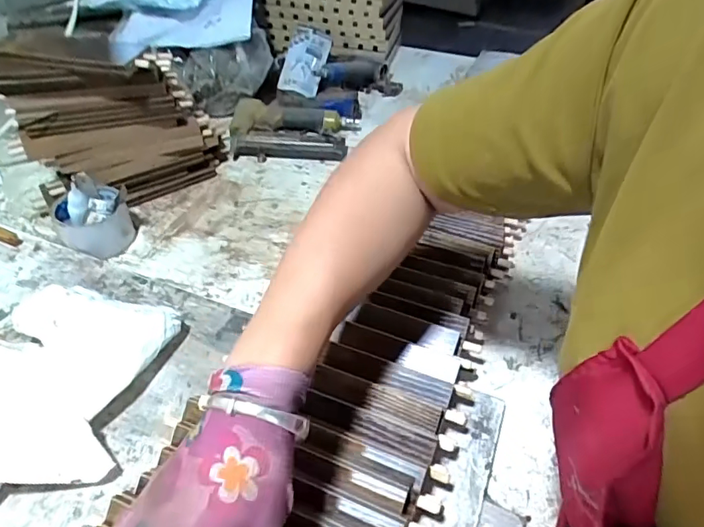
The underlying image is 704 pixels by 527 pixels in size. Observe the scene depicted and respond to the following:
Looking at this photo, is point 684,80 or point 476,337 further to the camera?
point 476,337

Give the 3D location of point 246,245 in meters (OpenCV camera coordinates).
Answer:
(-0.139, -0.024, 0.678)

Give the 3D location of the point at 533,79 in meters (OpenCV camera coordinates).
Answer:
(0.093, -0.094, 0.262)

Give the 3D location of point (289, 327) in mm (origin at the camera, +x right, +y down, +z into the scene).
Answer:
(-37, 38, 305)

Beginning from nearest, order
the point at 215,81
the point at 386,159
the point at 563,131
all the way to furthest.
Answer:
the point at 563,131 < the point at 386,159 < the point at 215,81

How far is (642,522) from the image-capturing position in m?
0.215

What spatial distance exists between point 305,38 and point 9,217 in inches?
23.05

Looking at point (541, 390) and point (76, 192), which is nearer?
point (541, 390)

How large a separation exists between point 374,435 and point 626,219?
0.255m

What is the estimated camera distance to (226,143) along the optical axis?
87.3 cm

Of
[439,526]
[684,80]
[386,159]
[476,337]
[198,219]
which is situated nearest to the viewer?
[684,80]

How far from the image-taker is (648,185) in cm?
21.2

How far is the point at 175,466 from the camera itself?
0.912 feet

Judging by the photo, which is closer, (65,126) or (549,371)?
(549,371)

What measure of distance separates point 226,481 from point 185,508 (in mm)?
23

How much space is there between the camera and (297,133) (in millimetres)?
862

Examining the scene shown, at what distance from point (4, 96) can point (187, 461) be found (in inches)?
23.66

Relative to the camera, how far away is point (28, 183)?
30.49 inches

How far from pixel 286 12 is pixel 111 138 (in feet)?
1.896

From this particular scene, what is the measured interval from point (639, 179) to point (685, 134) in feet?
0.079

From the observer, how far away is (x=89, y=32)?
1.085 m

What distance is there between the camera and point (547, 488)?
0.431m

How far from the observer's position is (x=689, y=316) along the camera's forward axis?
201 millimetres
